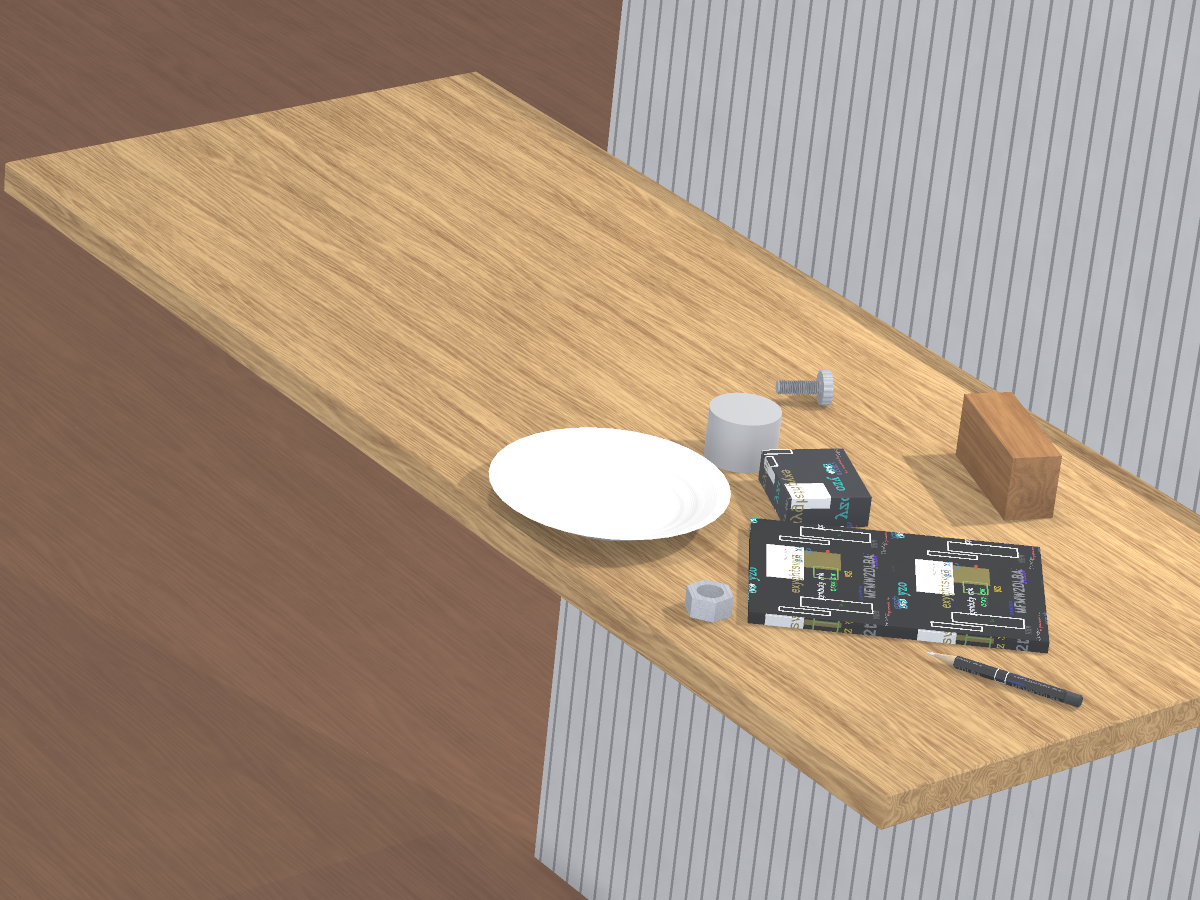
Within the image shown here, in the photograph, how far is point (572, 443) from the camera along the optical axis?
3771 mm

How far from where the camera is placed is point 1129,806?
166.04 inches

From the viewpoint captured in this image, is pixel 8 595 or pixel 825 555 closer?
pixel 825 555

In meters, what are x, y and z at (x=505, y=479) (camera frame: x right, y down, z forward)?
(-0.073, 0.023, 3.702)

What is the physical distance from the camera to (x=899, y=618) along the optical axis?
3575 millimetres

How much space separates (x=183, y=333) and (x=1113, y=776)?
2.124 m

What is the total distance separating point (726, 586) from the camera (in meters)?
3.578

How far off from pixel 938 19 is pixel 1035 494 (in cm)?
61.7

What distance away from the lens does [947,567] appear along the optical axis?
3.656m

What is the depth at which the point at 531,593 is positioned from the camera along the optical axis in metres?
5.526

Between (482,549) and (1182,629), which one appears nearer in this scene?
(1182,629)

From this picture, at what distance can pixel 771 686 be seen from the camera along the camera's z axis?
348.3cm

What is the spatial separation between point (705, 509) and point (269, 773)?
1.512m

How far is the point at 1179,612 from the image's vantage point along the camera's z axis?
364.6 centimetres

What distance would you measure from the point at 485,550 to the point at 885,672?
2121 millimetres

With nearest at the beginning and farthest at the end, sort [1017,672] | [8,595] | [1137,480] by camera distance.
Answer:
[1017,672] → [1137,480] → [8,595]

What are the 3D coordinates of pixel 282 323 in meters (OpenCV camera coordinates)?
(-0.264, -0.105, 3.953)
